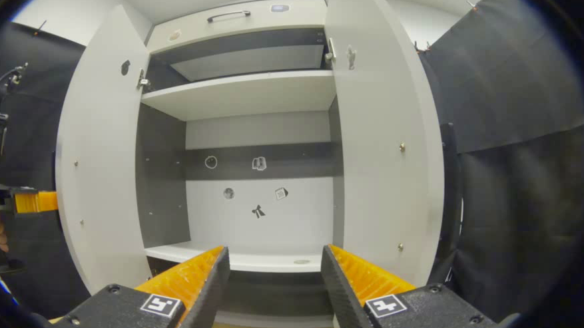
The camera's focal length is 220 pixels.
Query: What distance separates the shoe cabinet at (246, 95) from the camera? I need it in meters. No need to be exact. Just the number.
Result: 0.37
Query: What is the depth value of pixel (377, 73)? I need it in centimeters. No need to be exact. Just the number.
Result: 15
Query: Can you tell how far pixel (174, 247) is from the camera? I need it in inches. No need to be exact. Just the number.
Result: 15
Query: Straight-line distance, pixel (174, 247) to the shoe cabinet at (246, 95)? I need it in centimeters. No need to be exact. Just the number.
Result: 38
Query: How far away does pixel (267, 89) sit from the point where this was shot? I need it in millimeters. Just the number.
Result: 351
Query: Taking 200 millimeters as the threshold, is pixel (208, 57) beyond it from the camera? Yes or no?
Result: Yes.
